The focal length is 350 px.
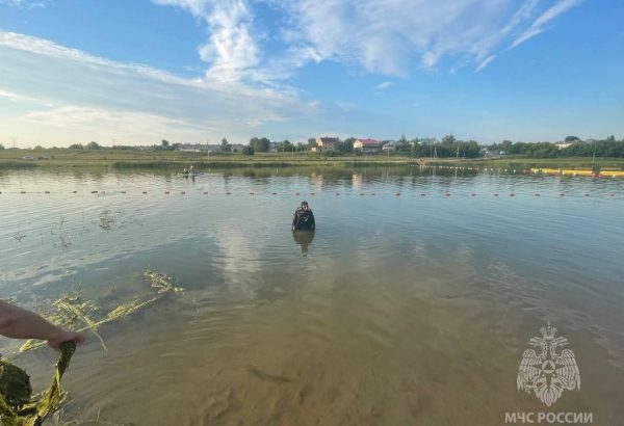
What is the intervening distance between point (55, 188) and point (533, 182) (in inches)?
2444

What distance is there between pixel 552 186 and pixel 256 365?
4933 cm

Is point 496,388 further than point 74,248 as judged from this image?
No

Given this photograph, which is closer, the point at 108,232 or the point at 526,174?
the point at 108,232

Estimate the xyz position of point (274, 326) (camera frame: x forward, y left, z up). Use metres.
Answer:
(9.30, 1.01, -3.04)

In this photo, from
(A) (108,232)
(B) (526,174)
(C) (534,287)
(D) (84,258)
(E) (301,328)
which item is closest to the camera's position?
(E) (301,328)

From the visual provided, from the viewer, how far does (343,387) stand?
6988mm

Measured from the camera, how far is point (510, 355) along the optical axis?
8102mm

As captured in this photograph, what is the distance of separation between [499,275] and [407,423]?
29.1ft

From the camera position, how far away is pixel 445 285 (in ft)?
39.9

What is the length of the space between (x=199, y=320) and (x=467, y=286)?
885cm

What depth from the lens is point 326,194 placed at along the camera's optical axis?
37.1 metres

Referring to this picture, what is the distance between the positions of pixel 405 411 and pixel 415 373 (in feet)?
3.81

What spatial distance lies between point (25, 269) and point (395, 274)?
557 inches

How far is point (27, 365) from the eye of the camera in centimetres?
760

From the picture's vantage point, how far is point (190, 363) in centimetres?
778

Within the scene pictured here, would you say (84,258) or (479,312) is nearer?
(479,312)

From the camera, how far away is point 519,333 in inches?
357

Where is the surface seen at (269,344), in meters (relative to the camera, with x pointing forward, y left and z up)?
(8.48, 1.02, -3.20)

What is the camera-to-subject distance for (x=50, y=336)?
3014mm

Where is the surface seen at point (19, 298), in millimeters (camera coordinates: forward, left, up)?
(10758, 9035, -2648)

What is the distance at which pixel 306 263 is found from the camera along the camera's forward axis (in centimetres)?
1433

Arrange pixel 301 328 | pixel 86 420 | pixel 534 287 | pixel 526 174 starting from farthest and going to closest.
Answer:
pixel 526 174 > pixel 534 287 > pixel 301 328 > pixel 86 420
